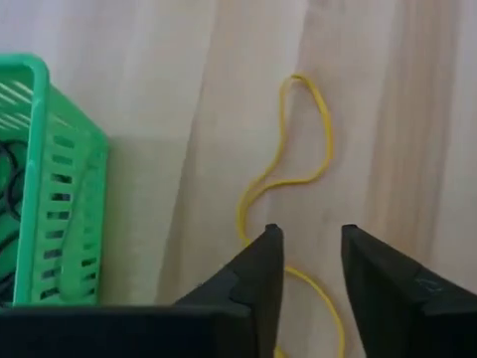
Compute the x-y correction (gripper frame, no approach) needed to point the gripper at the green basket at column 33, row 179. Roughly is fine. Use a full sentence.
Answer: Lining up the fingers on the green basket at column 33, row 179 means moving them 9 centimeters to the left and 2 centimeters up.
